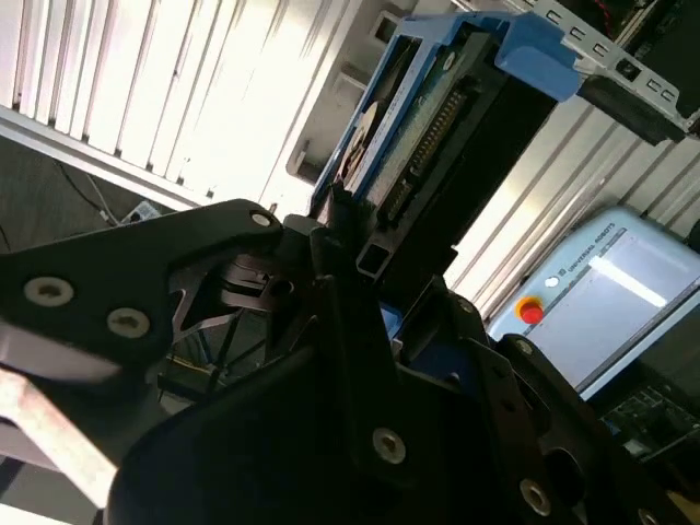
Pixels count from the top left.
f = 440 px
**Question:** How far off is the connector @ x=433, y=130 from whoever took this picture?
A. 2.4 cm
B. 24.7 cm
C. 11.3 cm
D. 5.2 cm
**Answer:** C. 11.3 cm

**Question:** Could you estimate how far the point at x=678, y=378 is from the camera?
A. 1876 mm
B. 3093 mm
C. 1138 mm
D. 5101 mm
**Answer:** A. 1876 mm

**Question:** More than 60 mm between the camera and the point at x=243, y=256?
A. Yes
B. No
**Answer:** A. Yes

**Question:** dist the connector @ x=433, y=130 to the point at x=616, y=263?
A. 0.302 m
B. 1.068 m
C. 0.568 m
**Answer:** C. 0.568 m

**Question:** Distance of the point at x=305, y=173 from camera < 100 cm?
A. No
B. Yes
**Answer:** B. Yes

